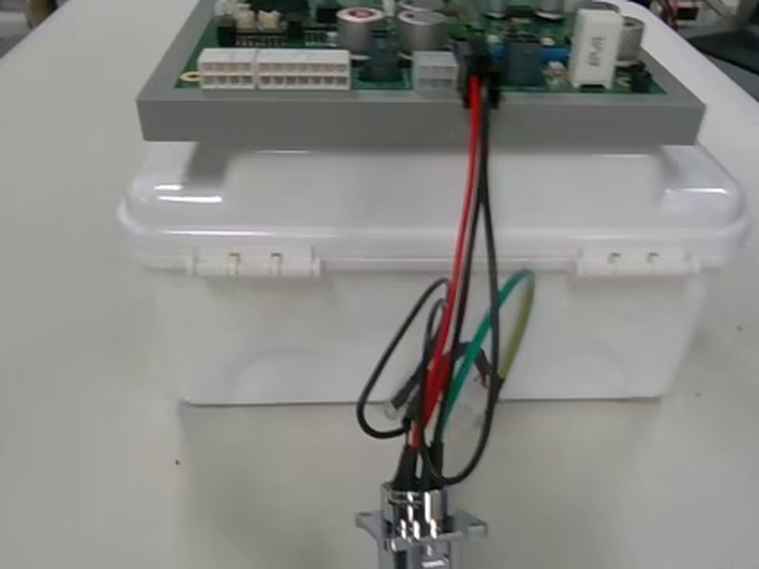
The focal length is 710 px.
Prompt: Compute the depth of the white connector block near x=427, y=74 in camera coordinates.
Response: approximately 243 mm

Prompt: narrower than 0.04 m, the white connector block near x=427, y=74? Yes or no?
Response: yes

